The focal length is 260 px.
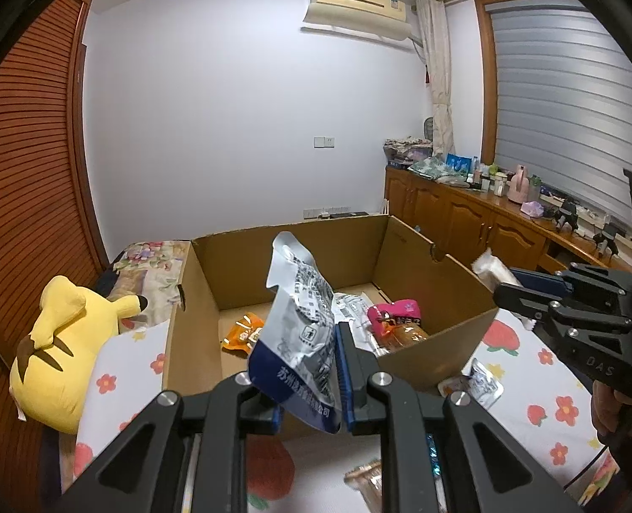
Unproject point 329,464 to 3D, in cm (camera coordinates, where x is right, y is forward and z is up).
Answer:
(1.3, 18.3, -19.4)

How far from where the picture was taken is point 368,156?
6.795 feet

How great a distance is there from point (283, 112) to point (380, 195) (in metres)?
1.14

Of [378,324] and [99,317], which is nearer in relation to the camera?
[378,324]

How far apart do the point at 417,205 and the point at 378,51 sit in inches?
54.61

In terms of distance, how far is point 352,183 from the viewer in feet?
7.05

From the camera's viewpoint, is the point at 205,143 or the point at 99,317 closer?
the point at 99,317

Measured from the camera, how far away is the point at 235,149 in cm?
173.3

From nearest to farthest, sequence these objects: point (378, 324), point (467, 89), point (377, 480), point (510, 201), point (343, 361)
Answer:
point (343, 361) → point (377, 480) → point (378, 324) → point (510, 201) → point (467, 89)

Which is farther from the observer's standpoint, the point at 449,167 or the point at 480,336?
the point at 449,167

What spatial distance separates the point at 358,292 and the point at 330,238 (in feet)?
0.35

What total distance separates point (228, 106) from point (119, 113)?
874 millimetres

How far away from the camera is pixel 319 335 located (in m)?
0.09

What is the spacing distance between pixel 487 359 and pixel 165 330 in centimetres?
46.5

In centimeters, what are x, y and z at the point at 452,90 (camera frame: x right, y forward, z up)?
(112.0, 158.7, 137.6)

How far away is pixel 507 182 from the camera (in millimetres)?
1287

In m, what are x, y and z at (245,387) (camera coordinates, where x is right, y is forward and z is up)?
(-0.022, 0.071, -0.041)

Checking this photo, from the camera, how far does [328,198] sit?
215.5cm

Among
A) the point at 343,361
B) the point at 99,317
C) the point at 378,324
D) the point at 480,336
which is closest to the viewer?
the point at 343,361

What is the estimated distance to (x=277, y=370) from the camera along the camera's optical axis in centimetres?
6.7

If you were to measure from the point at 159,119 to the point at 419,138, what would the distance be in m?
2.20

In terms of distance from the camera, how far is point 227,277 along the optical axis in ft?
1.15

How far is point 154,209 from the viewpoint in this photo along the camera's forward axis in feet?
5.62
